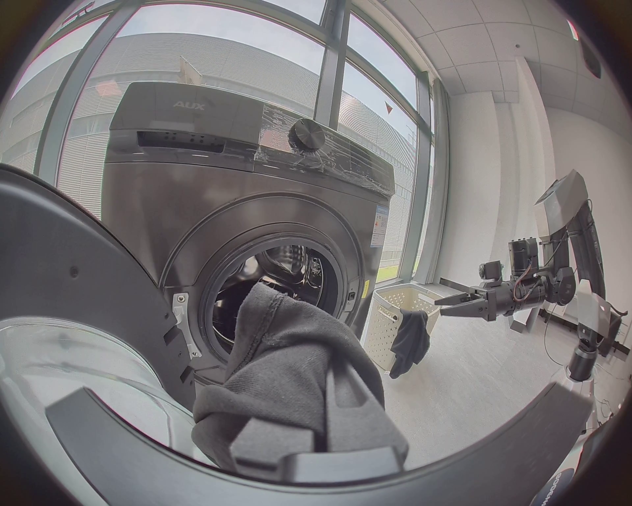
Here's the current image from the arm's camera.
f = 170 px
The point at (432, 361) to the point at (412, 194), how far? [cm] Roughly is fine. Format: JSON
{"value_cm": 178}
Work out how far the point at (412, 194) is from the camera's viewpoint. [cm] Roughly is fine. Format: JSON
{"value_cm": 182}
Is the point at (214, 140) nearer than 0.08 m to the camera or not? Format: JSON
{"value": false}
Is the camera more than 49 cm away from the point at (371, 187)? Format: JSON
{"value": false}
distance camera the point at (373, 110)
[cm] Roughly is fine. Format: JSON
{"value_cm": 116}
